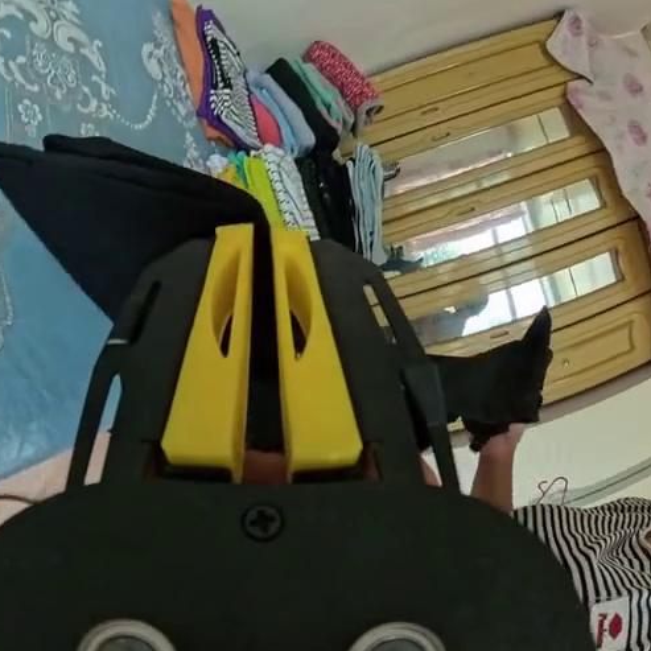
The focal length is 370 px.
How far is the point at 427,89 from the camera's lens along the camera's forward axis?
1.770 m

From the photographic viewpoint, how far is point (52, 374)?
38.2 centimetres

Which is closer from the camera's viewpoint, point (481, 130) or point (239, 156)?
point (239, 156)

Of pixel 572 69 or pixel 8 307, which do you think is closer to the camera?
pixel 8 307

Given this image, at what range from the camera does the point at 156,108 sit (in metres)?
0.700

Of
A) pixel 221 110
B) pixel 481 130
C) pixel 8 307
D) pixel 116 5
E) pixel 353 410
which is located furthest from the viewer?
pixel 481 130

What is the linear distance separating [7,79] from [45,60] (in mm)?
108

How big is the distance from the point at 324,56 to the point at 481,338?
1.704m

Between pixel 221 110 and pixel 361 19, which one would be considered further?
pixel 361 19

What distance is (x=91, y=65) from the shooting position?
1.604 feet

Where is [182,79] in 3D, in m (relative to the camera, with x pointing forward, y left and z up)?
(0.851, 0.400, 0.699)

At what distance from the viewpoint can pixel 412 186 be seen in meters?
1.970

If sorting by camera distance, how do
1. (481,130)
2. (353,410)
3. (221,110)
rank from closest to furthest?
(353,410)
(221,110)
(481,130)

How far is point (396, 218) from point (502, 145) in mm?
748

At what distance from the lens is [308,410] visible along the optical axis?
0.075 m

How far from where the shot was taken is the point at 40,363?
366 millimetres

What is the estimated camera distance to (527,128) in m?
1.767

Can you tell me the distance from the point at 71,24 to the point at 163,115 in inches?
12.52

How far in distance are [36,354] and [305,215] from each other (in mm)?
770

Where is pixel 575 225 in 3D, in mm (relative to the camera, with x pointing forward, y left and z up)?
(1834, -1446, 481)

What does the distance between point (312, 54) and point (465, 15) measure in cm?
91.9

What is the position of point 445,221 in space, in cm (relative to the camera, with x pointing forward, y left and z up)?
(196.4, -68.0, 54.8)

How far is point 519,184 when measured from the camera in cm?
183.9
